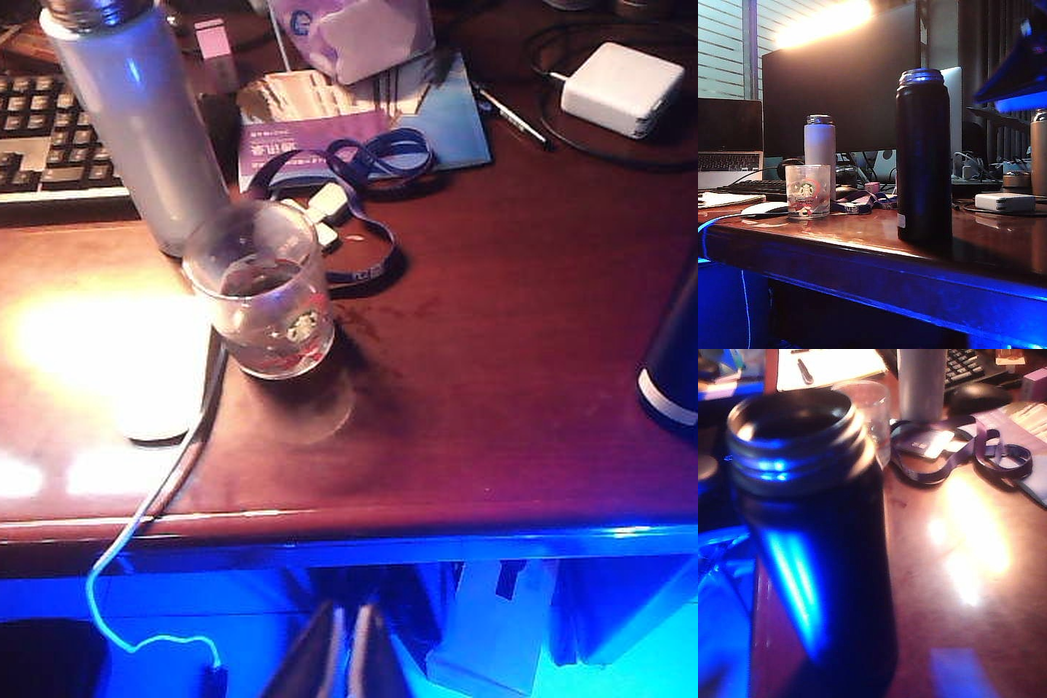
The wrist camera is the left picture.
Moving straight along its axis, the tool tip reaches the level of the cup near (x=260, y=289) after 0.301 m.
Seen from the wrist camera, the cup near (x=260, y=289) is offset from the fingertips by 0.087 m to the left.
